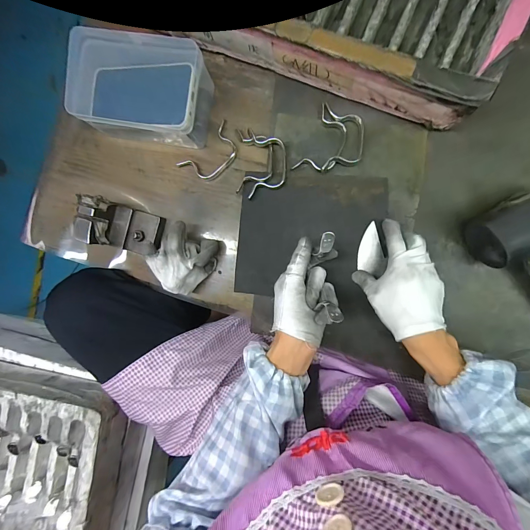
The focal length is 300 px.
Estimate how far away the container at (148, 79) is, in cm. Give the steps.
Edges: (65, 75), (213, 97)
Physical size ≈ 21.1 cm
Size in pixels = √((213 - 65)² + (97 - 75)²) = 150 px
Depth = focal length × physical size / size in pixels = 300 × 21.1 / 150 = 42.2 cm
